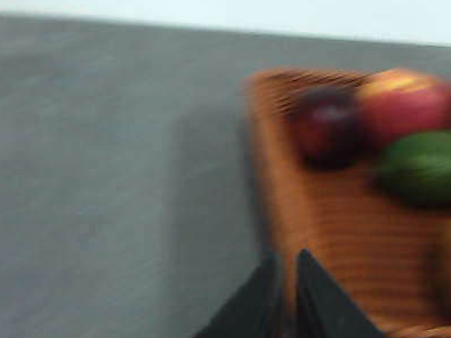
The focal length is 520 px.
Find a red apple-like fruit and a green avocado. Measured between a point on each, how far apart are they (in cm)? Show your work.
Red apple-like fruit: at (324, 123), depth ≈ 38.4 cm
Green avocado: at (436, 167), depth ≈ 35.4 cm
Difference across the image ≈ 8.0 cm
Depth difference = 38.4 - 35.4 = 3.0 cm
Distance = √(difference across the image² + depth difference²) = √(8.0² + 3.0²) = 8.5 cm
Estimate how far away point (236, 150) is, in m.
0.444
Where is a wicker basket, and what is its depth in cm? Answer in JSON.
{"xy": [373, 241], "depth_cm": 34.2}
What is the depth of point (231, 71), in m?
0.598
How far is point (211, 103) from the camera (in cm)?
51.8
